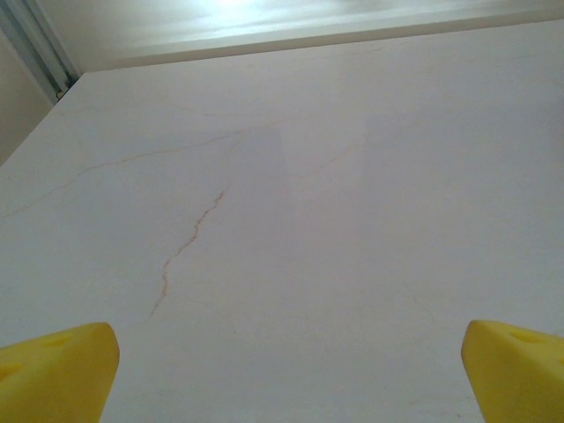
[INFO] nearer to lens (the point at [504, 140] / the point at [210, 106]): the point at [504, 140]
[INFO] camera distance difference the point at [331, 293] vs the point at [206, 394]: 2.6 centimeters
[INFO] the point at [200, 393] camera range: 15.7 centimeters
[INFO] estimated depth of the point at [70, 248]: 22.8 centimeters
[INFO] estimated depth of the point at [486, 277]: 17.8 centimeters
